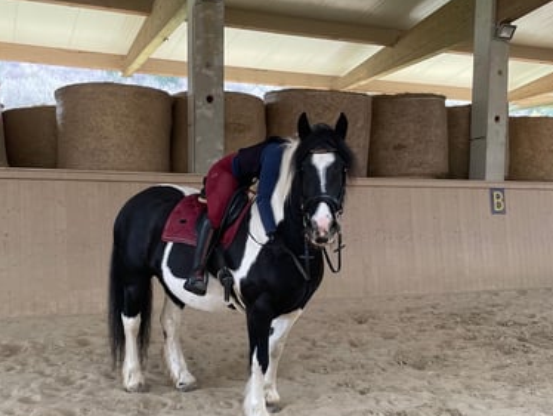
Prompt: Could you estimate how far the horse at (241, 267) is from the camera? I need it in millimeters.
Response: 4449 mm or so.

